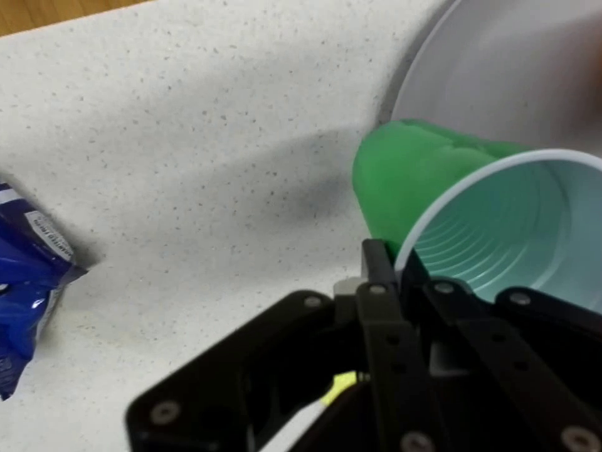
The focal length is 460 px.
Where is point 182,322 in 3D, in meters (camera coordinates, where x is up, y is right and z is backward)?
(-0.078, -0.096, -0.372)

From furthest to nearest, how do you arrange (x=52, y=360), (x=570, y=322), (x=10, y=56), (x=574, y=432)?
(x=52, y=360), (x=10, y=56), (x=570, y=322), (x=574, y=432)

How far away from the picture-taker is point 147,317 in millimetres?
366

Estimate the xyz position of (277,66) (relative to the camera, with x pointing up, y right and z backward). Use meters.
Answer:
(0.099, -0.015, -0.284)

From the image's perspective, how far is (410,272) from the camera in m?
0.14

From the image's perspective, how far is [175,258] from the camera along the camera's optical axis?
1.126 ft

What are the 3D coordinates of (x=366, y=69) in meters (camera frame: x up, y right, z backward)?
(0.099, 0.042, -0.289)

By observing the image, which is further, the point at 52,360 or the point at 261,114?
the point at 52,360

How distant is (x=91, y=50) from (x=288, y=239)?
17.7 centimetres

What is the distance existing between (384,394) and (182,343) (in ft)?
1.08

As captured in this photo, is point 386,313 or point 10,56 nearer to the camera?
point 386,313

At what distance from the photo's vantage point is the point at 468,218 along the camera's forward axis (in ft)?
0.76

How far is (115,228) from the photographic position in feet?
1.07

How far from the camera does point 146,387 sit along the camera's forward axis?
15.81 inches

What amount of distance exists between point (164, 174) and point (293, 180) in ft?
0.29

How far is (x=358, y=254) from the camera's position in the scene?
13.94 inches

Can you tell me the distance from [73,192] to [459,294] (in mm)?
276

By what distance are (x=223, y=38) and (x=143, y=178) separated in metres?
0.11

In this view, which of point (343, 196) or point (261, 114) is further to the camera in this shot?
point (343, 196)

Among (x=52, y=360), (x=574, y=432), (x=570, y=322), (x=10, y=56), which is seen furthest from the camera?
(x=52, y=360)

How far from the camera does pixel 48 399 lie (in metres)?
0.40

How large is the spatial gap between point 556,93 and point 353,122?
0.14m

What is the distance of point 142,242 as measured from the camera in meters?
0.33
